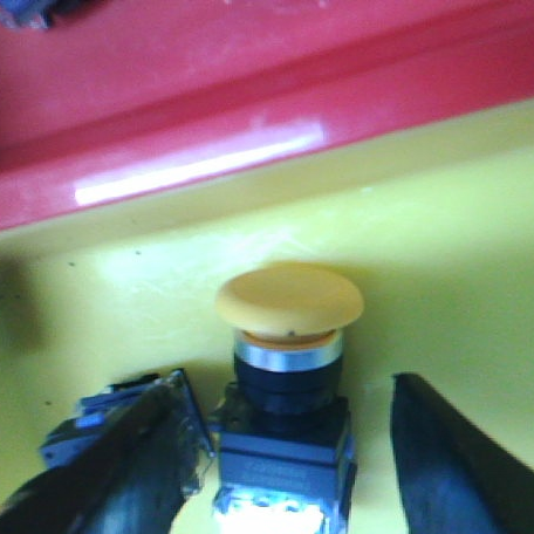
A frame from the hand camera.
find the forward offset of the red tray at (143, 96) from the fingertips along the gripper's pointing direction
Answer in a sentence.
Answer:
Looking down the gripper's axis, the fingertips are behind the red tray by 7.6 cm.
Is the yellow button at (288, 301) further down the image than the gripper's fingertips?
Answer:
No.
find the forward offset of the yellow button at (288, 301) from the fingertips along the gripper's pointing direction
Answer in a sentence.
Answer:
Looking down the gripper's axis, the fingertips are behind the yellow button at (288, 301) by 3.5 cm.
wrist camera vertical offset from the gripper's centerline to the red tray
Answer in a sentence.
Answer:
The TCP, moving up or down in the tool frame to center on the red tray, needs to go 5.9 cm up.
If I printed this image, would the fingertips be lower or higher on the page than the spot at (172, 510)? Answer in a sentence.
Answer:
In the image, the fingertips appear higher than the spot at (172, 510).
